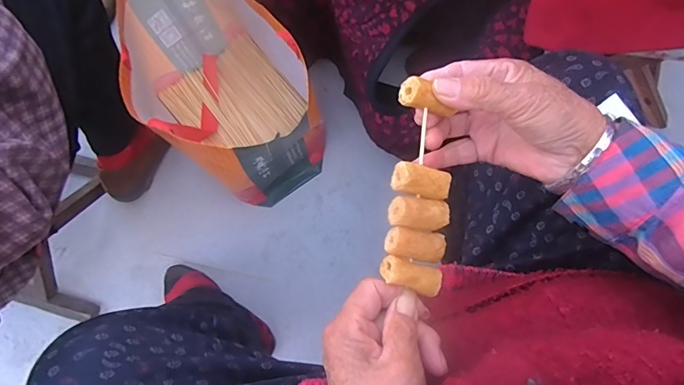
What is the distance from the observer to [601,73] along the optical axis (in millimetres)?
387

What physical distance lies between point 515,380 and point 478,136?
0.179 metres

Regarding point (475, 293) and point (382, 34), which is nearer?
point (475, 293)

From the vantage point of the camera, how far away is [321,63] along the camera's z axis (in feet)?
2.816

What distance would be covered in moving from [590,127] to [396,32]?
30.0cm

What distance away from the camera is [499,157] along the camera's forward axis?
0.331m

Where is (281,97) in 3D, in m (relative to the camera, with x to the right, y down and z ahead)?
(-0.106, -0.168, 0.773)

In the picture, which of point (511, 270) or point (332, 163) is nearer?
point (511, 270)

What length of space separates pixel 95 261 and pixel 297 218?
1.231 ft

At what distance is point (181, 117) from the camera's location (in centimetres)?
75.2

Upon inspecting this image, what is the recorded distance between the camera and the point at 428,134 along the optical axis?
308 millimetres

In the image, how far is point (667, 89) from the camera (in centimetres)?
83.2

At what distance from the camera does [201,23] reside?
0.724 metres

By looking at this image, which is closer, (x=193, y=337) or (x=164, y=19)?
(x=193, y=337)

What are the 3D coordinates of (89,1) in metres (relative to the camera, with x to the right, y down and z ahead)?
(-0.314, -0.237, 0.548)

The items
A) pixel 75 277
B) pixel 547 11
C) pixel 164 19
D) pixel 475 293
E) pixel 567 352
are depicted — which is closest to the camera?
pixel 567 352

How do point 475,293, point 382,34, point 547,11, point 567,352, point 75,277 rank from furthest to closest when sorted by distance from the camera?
point 75,277 → point 382,34 → point 547,11 → point 475,293 → point 567,352

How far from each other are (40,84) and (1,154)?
3.63 inches

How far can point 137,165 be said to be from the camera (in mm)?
734

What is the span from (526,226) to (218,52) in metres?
0.610

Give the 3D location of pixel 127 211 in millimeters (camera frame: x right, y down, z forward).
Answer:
(-404, 36, 829)

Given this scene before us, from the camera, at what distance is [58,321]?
781 mm

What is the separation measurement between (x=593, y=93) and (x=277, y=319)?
61.0 centimetres
